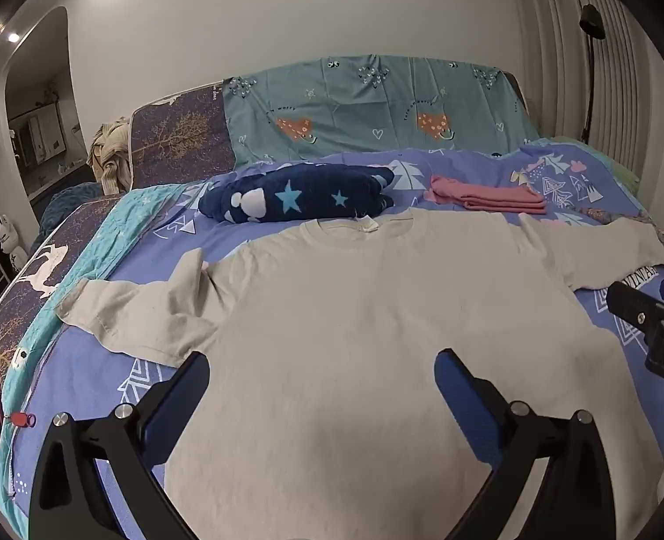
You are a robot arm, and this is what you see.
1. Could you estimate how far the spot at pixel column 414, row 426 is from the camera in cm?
About 16.4 cm.
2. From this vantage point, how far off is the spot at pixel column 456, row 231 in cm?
About 36.1 cm.
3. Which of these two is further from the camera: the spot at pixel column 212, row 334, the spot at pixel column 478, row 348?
The spot at pixel column 212, row 334.
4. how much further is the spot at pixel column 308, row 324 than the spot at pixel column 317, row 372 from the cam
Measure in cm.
About 4.5 cm.
